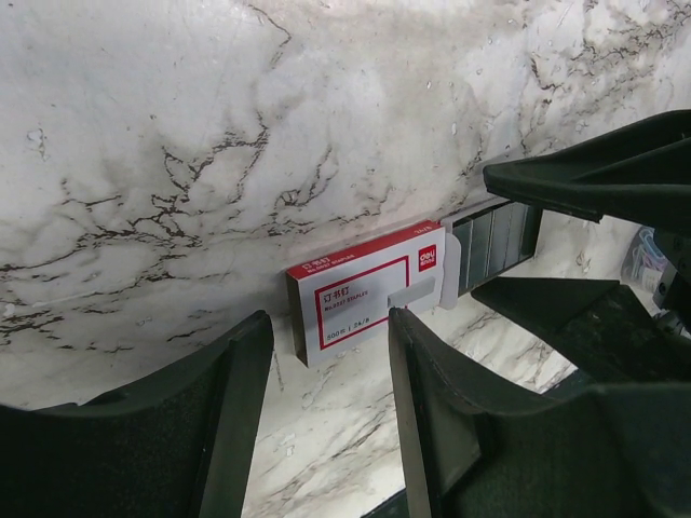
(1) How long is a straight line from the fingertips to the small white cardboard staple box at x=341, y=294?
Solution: About 1 cm straight-line.
